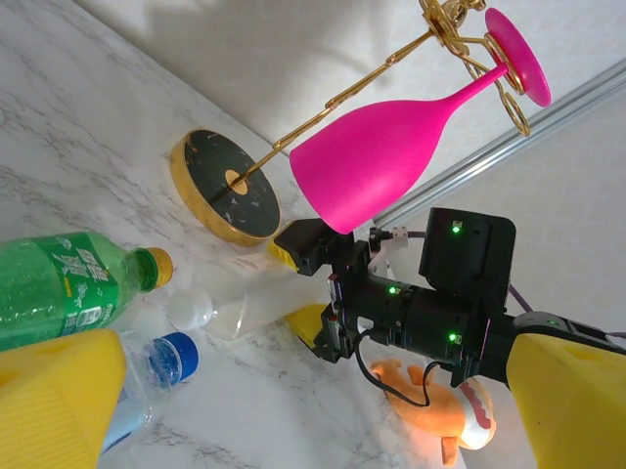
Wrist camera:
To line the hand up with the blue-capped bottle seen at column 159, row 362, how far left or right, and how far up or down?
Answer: left by 0.099 meters, down by 0.118 meters
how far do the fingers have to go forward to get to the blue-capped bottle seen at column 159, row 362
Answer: 0.100 meters
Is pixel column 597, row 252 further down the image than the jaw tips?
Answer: no
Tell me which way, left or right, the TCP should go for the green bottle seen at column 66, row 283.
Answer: left
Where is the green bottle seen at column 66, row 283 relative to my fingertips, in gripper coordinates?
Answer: left by 0.128 meters, down by 0.046 meters, forward by 0.086 meters
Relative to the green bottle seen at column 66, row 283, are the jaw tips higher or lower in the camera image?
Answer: lower
